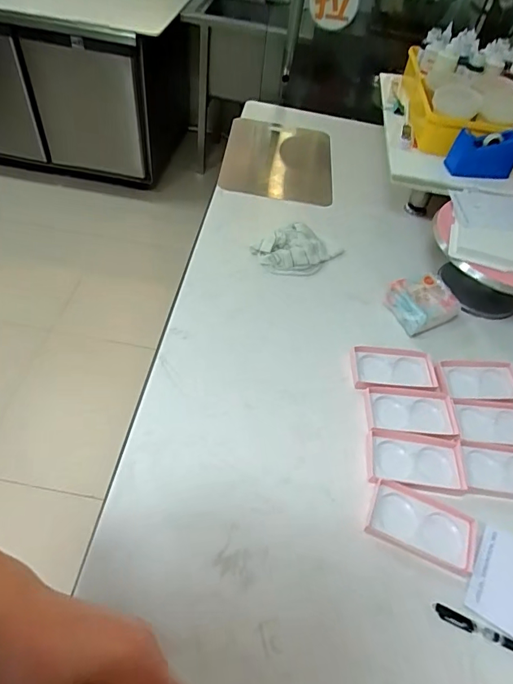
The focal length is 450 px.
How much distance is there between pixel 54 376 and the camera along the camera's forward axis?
7.058ft

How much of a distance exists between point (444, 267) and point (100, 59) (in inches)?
69.94

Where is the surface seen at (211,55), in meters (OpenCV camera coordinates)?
(-0.222, -1.426, 2.204)

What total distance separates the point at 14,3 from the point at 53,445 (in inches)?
80.74

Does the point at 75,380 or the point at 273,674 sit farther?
the point at 75,380

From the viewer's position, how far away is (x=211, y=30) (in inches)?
78.46

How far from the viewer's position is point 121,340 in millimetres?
2032

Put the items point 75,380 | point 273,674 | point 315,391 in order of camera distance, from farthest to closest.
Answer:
1. point 75,380
2. point 315,391
3. point 273,674

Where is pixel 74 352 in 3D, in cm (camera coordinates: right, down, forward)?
(-85.4, 4.8, 211.9)

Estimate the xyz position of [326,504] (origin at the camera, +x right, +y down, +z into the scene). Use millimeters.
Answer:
(101, 234, 658)

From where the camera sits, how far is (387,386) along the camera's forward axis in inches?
31.14

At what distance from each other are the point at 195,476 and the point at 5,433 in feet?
6.10

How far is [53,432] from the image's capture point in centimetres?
216.5

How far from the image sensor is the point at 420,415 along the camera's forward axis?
30.08 inches

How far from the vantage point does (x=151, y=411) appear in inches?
29.89

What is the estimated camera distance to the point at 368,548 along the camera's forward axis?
2.089ft

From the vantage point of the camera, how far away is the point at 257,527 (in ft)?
2.08

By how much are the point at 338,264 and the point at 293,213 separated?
18.0cm

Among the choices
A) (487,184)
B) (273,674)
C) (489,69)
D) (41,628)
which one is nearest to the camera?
(41,628)

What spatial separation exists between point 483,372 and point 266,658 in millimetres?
592

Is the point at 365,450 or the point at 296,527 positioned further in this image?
the point at 365,450

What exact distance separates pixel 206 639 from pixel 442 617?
0.995 feet

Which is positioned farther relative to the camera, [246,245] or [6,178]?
[6,178]
